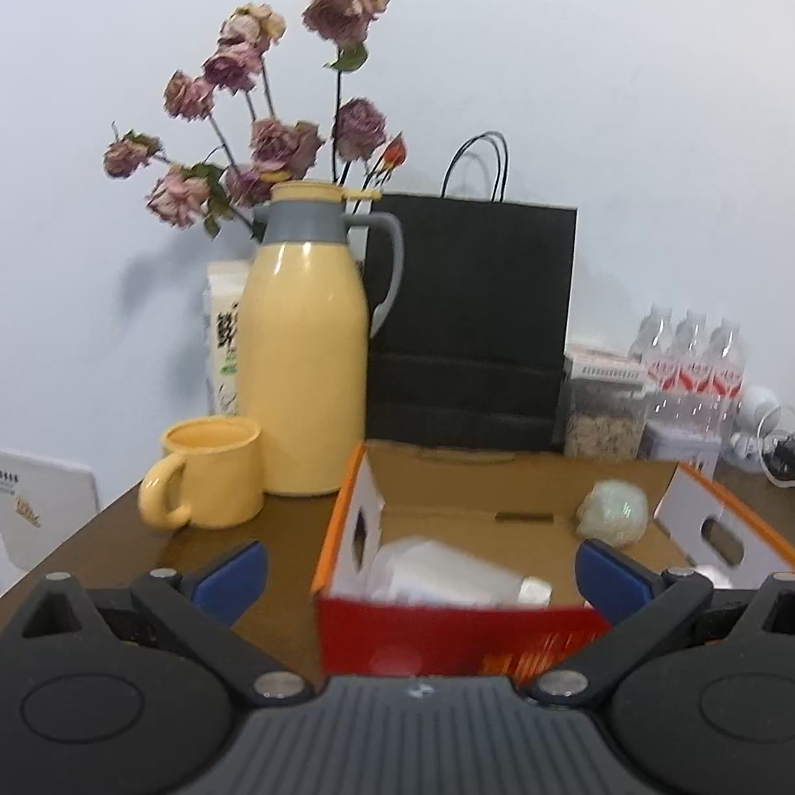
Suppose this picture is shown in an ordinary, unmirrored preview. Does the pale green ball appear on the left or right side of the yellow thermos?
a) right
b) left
a) right
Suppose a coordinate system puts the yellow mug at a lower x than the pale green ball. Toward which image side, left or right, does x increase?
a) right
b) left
a) right
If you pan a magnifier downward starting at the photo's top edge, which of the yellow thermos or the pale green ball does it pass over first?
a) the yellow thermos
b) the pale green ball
a) the yellow thermos
